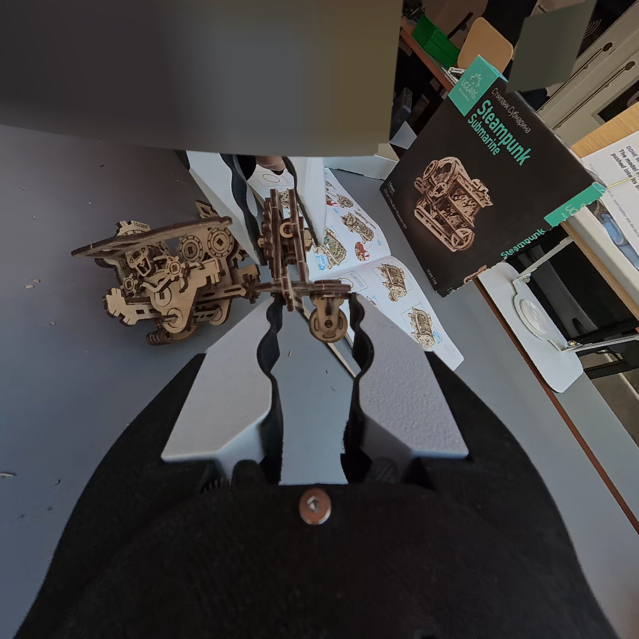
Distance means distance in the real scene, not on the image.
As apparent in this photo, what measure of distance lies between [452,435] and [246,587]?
5.2cm

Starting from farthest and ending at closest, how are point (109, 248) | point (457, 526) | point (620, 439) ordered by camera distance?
point (620, 439) → point (109, 248) → point (457, 526)

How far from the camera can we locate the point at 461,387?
80 mm

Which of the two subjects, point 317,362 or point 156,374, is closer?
point 156,374

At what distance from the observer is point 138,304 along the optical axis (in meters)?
0.134

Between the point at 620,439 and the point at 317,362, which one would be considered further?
the point at 620,439

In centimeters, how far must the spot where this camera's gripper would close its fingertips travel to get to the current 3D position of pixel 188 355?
9.2

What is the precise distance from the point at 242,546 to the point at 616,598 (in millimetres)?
421

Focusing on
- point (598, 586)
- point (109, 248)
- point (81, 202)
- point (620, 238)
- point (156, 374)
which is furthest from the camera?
point (620, 238)

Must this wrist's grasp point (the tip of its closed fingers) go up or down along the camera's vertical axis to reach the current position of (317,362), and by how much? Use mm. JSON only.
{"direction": "down", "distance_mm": 48}

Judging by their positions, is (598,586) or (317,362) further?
(598,586)

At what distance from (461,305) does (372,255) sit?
0.153 m

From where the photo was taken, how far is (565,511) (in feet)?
0.899

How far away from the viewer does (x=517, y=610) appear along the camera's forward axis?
39 millimetres

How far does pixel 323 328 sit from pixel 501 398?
0.943 ft

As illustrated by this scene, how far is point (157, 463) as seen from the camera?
6.1 centimetres

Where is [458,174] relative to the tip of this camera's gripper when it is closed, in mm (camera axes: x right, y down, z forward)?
(162, -154, 156)

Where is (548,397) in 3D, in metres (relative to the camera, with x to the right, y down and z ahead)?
(0.311, 0.106, 0.364)

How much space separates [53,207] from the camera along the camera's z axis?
174 mm

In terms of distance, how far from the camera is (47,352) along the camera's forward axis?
0.459ft

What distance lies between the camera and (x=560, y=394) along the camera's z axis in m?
0.386

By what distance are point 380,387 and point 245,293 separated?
0.102 metres

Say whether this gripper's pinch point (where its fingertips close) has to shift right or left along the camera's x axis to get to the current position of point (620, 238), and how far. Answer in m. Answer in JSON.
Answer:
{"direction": "right", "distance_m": 0.343}

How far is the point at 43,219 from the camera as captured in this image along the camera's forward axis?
0.552ft

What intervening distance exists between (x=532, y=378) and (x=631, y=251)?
18.0 cm

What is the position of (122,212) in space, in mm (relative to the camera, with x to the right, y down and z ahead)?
(-144, -78, 196)

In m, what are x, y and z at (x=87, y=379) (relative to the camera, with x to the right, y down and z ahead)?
(-0.124, 0.032, 0.143)
